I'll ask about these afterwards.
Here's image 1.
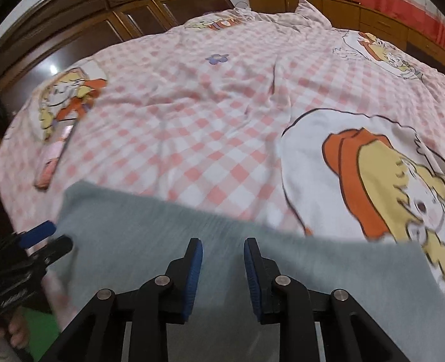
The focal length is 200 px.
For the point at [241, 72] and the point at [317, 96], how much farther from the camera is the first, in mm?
55mm
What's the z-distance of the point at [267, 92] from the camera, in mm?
283mm
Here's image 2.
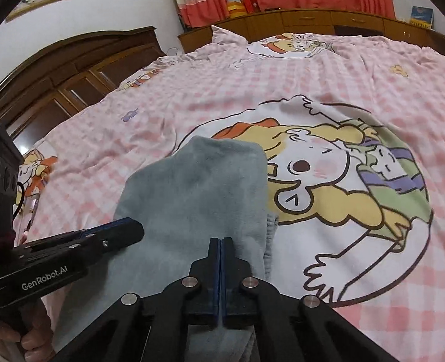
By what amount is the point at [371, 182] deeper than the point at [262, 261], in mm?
26mm
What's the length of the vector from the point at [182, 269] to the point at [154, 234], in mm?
41mm
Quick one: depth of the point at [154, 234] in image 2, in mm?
144mm
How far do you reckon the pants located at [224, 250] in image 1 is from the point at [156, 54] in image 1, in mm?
547mm
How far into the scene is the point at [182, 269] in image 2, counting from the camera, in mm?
119mm
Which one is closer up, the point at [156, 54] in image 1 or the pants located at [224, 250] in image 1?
the pants located at [224, 250] in image 1
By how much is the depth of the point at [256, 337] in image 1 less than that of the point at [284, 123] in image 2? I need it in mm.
160mm
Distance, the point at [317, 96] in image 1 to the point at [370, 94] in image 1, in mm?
114mm
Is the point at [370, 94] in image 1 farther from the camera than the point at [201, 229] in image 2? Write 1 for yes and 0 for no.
1
